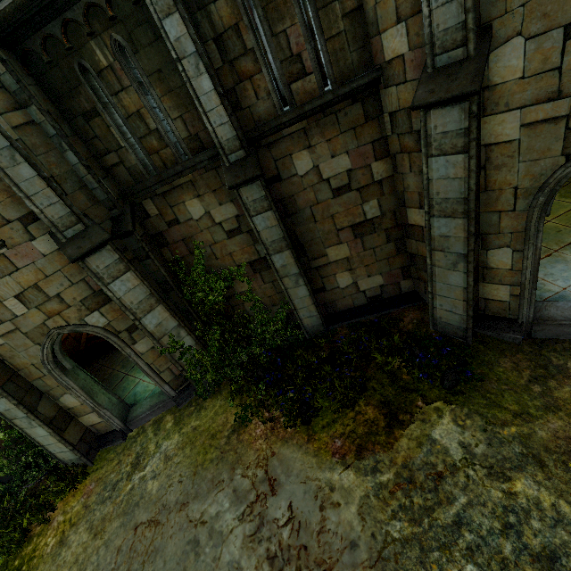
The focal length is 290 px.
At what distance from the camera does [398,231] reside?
25.1 feet

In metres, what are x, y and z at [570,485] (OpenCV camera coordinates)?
(4.56, 3.20, 4.56)

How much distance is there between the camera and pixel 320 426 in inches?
265

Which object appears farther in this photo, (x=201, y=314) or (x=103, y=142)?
(x=201, y=314)

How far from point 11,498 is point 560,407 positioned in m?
14.4

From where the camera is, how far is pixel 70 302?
723 centimetres

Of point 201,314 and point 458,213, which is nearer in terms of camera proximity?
point 458,213

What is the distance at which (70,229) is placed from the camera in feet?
21.9

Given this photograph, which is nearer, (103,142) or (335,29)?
(335,29)

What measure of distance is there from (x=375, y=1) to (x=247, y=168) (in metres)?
3.72

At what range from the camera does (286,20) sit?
217 inches

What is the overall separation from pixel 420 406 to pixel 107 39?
9.98m

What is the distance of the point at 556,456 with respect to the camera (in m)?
4.89

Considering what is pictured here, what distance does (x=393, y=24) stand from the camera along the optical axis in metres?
5.07

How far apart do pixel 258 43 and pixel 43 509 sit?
12.7 metres

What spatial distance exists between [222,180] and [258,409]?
6028 mm

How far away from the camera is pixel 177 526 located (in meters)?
6.27

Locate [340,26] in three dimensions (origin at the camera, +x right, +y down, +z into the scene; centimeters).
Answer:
(106, -502, 554)

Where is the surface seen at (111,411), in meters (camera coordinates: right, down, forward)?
(-5.37, 3.90, 8.83)

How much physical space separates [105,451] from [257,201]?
902 centimetres

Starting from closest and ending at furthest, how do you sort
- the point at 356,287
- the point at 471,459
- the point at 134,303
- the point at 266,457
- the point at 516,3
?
the point at 516,3
the point at 471,459
the point at 266,457
the point at 134,303
the point at 356,287

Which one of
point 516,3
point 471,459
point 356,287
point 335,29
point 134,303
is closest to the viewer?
point 516,3

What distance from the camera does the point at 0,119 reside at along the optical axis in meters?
5.84
